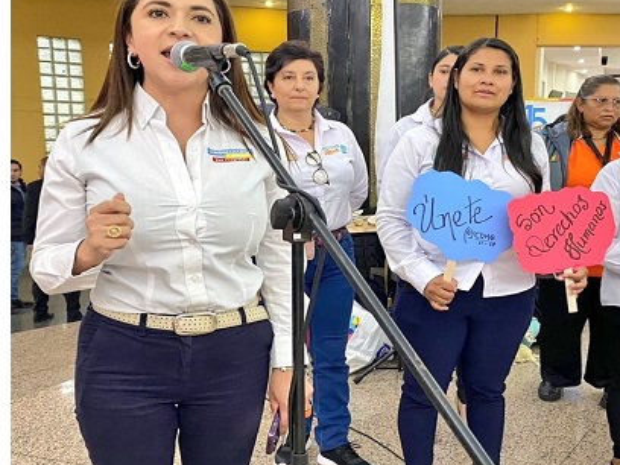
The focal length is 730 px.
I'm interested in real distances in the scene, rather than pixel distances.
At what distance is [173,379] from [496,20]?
988 centimetres

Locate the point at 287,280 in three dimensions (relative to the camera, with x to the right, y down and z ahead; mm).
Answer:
(-39, 87, 1339)

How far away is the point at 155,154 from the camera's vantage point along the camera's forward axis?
3.90 ft

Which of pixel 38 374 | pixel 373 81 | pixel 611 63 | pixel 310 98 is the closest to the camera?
pixel 310 98

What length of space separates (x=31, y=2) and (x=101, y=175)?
316 inches

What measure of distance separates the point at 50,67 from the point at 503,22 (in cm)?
587

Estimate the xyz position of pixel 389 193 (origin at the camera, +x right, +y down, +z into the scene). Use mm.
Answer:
(210, -102, 1920)

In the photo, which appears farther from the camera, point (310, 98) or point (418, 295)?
point (310, 98)

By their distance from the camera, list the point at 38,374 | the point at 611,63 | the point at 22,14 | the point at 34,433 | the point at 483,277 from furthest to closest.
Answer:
1. the point at 611,63
2. the point at 22,14
3. the point at 38,374
4. the point at 34,433
5. the point at 483,277

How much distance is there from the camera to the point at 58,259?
1.16 meters

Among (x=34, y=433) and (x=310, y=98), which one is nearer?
(x=310, y=98)

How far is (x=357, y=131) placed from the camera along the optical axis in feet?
15.9

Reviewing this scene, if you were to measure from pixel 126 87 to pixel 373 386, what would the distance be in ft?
7.85

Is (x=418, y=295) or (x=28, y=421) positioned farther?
(x=28, y=421)

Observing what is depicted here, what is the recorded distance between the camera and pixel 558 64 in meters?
13.1

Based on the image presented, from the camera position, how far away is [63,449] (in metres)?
2.70

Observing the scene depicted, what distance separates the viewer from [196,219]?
3.88 feet

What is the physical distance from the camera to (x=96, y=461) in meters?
1.21

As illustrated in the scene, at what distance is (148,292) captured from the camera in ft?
3.89

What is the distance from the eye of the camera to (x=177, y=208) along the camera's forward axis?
1.17 m

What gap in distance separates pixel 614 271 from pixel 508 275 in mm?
482

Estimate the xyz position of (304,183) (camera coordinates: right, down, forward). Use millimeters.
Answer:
(-15, -152, 2278)

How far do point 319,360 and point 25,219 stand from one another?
3768mm
